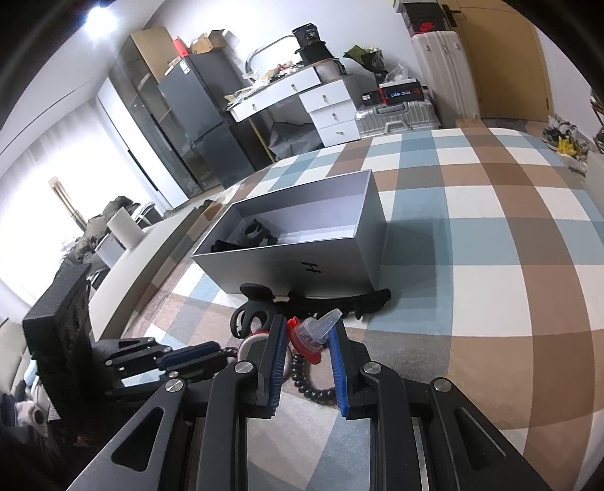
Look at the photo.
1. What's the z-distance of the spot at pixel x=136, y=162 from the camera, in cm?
Close to 229.6 centimetres.
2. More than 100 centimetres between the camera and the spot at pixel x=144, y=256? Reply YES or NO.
NO
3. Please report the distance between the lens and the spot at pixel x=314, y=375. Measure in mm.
Approximately 152 millimetres.
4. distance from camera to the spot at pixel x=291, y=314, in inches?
The depth is 7.6 inches.
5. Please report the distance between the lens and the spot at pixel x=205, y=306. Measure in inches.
Approximately 10.4 inches.
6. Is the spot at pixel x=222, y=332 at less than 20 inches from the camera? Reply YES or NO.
YES
